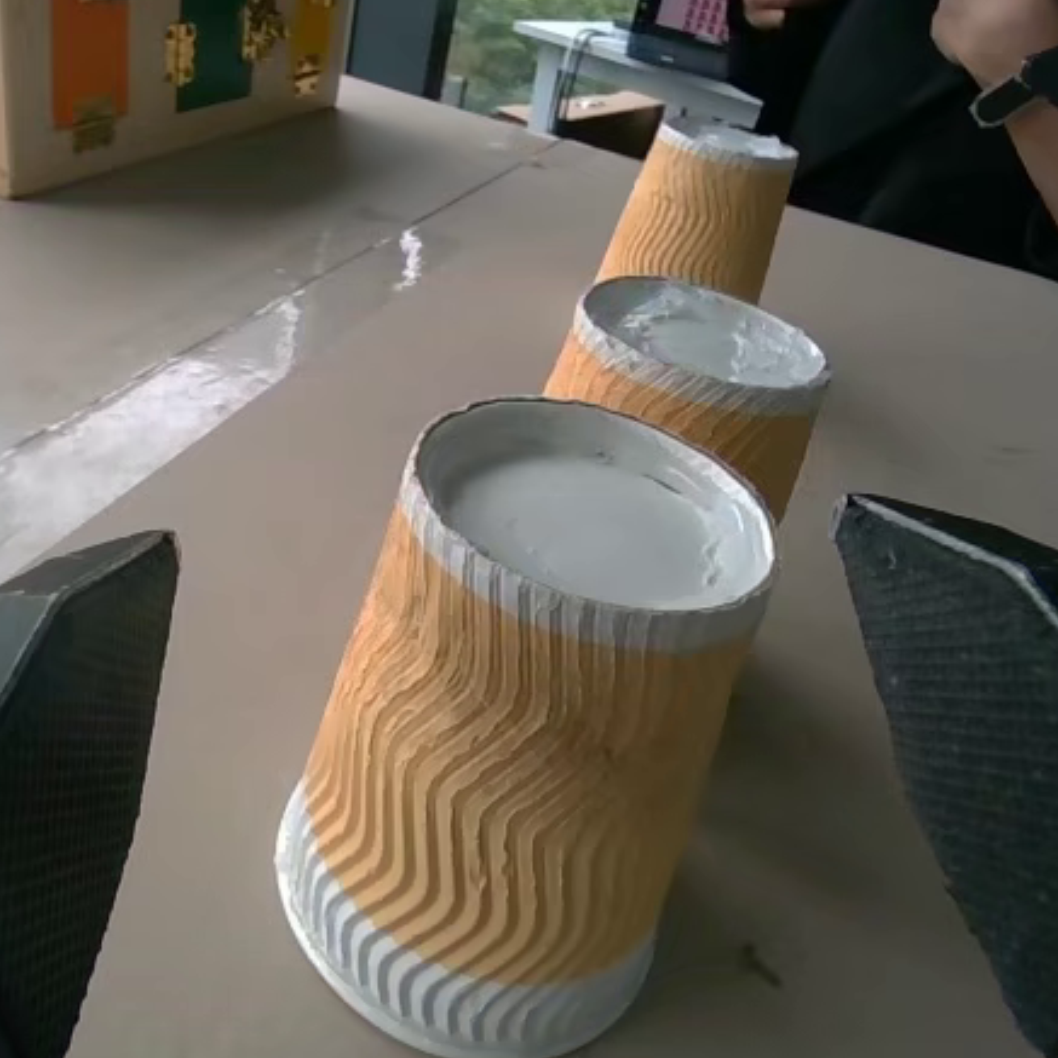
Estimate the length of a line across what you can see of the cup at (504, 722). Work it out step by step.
True span ~ 5.8 cm
Edges: (340, 668), (700, 788)
Span in the image = sqrt((700 - 340)**2 + (788 - 668)**2) = 379 px
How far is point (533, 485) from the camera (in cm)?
14.1
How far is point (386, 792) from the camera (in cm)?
14.1
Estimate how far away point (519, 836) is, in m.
0.135
